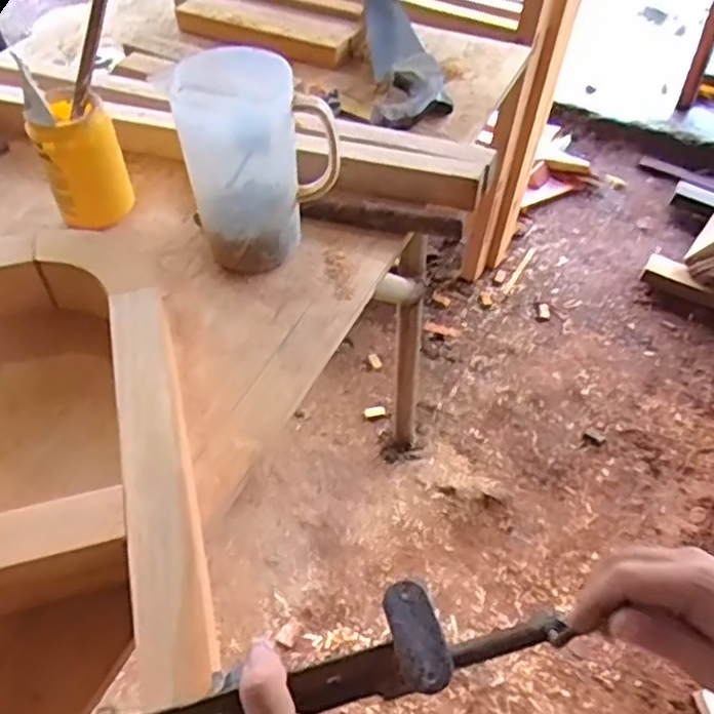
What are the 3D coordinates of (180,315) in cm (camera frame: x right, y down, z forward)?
(-19.8, -4.6, 77.5)

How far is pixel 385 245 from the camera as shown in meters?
0.85

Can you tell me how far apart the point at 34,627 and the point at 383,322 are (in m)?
1.42

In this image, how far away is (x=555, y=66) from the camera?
168.3 cm

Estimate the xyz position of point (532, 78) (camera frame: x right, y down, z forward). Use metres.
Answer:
(0.405, -0.641, 1.594)

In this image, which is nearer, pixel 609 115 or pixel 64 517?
pixel 64 517

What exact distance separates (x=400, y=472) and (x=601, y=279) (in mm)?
867

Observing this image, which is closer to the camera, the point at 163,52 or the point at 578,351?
the point at 163,52

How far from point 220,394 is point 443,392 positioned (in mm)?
1040

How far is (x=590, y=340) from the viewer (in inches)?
72.74

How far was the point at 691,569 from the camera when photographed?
1.335 feet

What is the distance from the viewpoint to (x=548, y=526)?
1514mm

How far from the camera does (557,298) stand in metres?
1.94

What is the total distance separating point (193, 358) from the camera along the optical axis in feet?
2.42

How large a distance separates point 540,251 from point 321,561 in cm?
114.7

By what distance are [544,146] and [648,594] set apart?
6.678 feet

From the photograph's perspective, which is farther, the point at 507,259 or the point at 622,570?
the point at 507,259

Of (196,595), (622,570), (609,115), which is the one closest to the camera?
(622,570)

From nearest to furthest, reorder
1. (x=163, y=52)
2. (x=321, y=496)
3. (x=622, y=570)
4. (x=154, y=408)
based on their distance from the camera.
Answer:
(x=622, y=570), (x=154, y=408), (x=163, y=52), (x=321, y=496)

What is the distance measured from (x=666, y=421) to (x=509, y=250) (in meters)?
0.67

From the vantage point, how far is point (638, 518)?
1.55m

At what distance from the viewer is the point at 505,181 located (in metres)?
1.94

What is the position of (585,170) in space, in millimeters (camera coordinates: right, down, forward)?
(734, -599, 2227)
